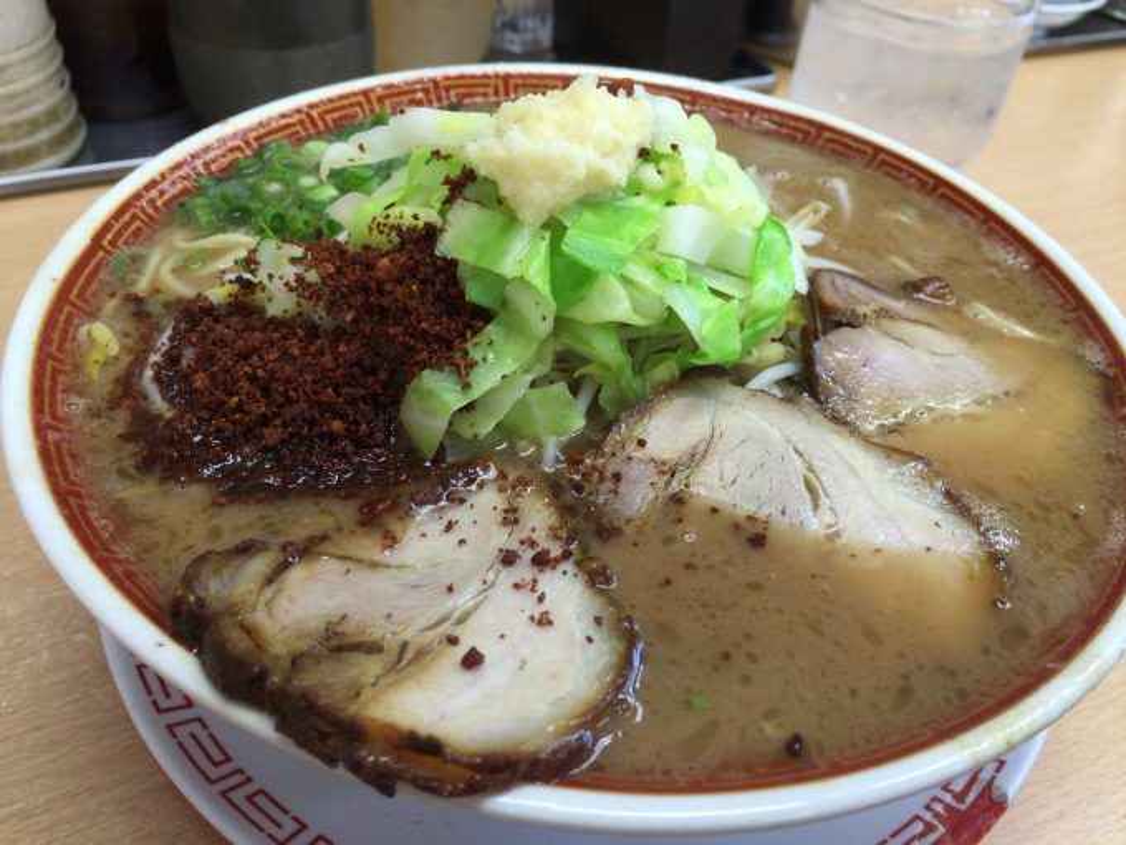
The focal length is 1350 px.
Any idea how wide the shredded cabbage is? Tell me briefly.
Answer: Somewhere near 0.088 metres.
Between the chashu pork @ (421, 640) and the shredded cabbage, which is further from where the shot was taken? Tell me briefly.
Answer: Farther: the shredded cabbage
